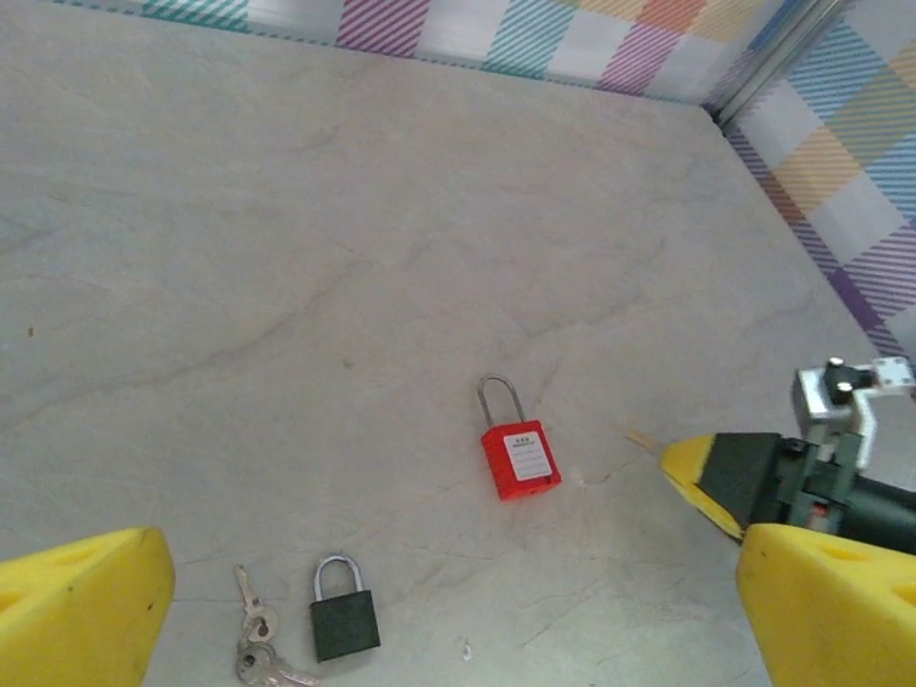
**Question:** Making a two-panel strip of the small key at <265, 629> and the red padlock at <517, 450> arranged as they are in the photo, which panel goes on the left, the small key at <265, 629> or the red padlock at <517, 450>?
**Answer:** The small key

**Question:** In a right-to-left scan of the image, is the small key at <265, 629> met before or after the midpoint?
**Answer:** After

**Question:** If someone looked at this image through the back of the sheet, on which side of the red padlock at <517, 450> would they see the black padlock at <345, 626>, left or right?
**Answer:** Right

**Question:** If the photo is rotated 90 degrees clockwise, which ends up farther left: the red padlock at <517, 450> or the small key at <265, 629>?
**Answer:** The small key

